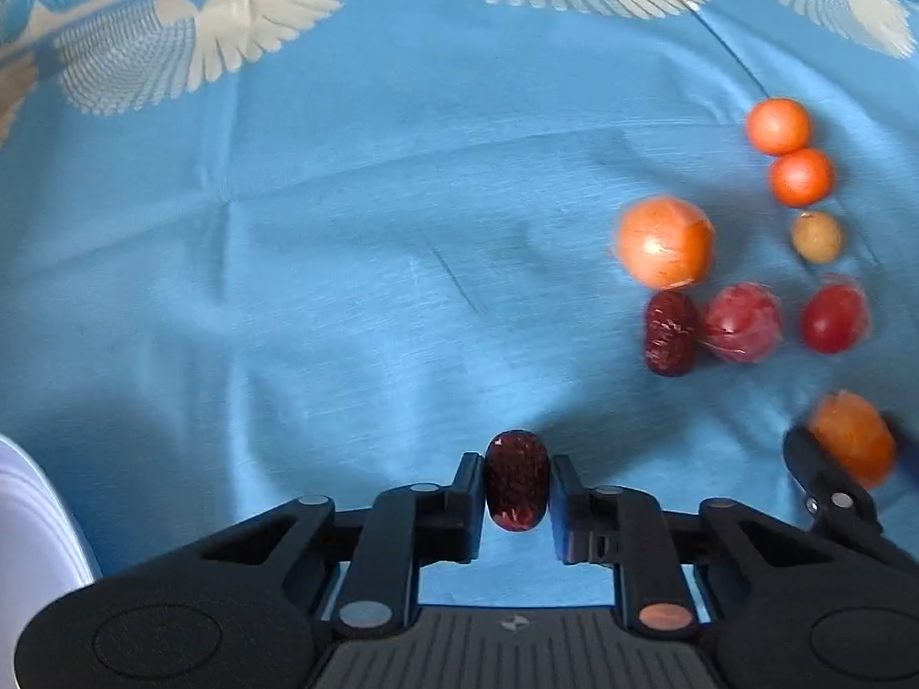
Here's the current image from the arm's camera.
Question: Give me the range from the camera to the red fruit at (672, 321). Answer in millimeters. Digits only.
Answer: 178

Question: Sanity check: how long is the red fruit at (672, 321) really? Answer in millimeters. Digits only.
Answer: 31

